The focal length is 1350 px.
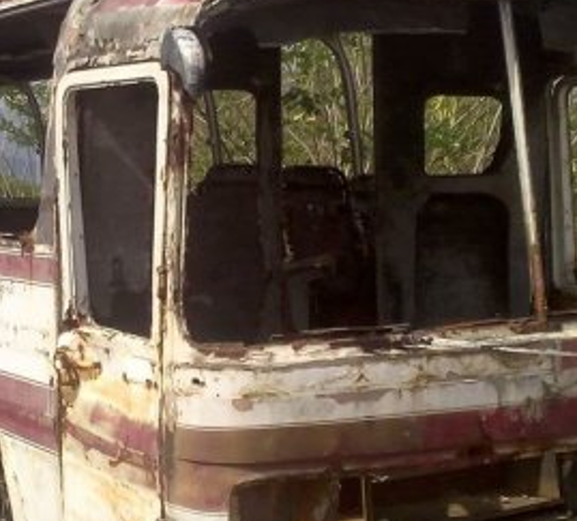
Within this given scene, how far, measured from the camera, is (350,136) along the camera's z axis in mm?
6347

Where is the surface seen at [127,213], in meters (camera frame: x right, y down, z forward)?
(-0.55, -0.16, 4.63)

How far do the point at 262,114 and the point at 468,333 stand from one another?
1975mm

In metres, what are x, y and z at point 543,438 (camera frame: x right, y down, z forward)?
(0.77, 0.54, 4.16)

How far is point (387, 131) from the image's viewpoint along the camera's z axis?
19.1 ft

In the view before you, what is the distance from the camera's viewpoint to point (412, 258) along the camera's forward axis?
18.9 feet

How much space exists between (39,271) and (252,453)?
4.20 feet

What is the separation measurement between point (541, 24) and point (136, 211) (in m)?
1.50

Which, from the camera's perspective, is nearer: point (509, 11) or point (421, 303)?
point (509, 11)

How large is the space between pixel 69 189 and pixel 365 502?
144 cm

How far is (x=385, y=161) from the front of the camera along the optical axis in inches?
229

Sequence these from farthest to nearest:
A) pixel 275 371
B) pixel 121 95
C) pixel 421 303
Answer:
pixel 421 303 → pixel 121 95 → pixel 275 371

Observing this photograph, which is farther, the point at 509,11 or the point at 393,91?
the point at 393,91

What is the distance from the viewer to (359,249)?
5895 mm

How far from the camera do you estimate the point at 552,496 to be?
4293mm

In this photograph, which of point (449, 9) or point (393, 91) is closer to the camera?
point (449, 9)

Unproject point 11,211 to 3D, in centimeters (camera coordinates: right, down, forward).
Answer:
(-146, -26, 706)

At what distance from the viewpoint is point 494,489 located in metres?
4.38

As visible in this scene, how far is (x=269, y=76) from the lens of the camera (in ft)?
19.0

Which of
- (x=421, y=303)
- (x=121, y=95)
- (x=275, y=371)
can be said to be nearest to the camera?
(x=275, y=371)

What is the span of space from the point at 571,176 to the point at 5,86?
3.02 meters

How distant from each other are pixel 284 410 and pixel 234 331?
65.8 inches

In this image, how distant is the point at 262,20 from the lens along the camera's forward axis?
13.3 ft
